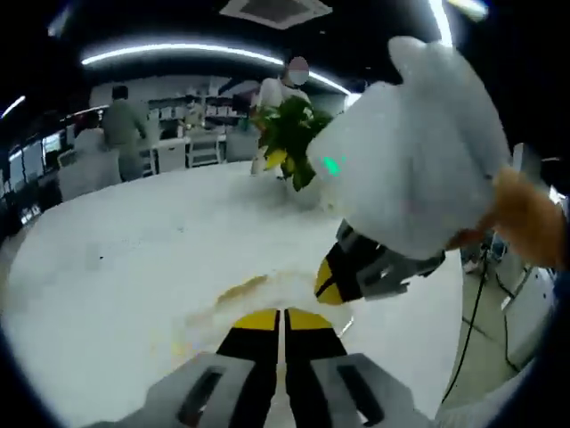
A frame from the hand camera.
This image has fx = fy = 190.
What's the distance from my viewpoint to the point at (248, 101) (cm)? Just the number. 362.3
What's the distance from my viewpoint to the point at (141, 189) (cm)? Just the number. 59.9
What's the distance from my viewpoint to the point at (178, 167) (cm)? Just the number. 242.9
What's the distance from my viewpoint to the point at (244, 218) (cm)? Just the number. 48.0
